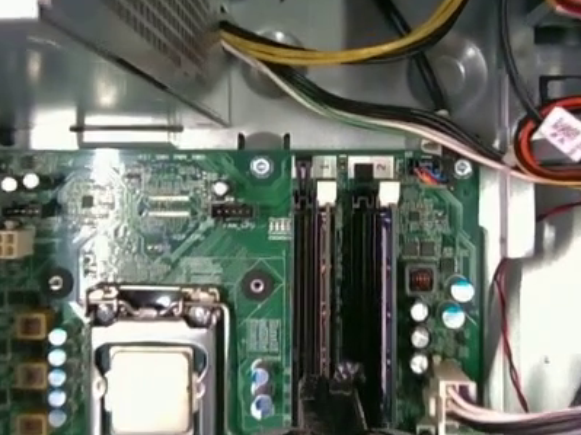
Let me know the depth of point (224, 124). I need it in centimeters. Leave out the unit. 21.4
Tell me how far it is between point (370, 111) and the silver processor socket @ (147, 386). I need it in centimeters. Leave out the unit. 12.6
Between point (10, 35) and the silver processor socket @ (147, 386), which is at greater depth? silver processor socket @ (147, 386)
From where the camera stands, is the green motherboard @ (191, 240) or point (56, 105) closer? point (56, 105)
